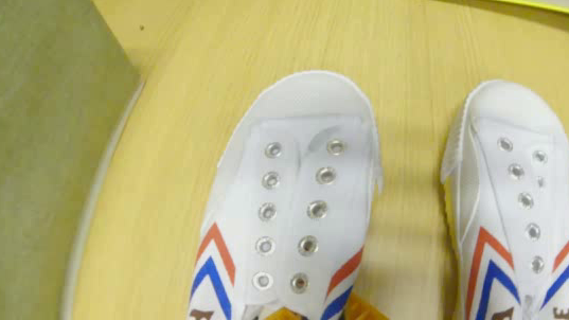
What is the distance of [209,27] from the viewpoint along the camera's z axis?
29.9 centimetres

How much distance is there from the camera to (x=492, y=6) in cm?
28.1

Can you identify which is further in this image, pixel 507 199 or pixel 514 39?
pixel 514 39

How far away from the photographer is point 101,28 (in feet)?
0.67

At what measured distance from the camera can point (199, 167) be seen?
0.22 meters

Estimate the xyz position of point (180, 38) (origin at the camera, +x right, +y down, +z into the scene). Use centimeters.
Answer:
(-10.0, -13.0, 29.3)

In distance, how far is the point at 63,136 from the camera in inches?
7.78

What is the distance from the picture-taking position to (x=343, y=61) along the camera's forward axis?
0.26 m

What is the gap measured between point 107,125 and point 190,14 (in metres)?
0.16

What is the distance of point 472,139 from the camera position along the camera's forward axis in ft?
0.57

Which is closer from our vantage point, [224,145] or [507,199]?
[507,199]

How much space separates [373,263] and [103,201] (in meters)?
0.19

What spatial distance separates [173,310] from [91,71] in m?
0.19

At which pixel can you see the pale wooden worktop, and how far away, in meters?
(395,42), 0.268 meters

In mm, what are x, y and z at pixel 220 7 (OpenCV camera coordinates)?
(-69, -179, 315)

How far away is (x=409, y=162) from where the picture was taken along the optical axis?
0.21 meters

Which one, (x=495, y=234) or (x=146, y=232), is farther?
(x=146, y=232)

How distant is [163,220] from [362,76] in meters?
0.19
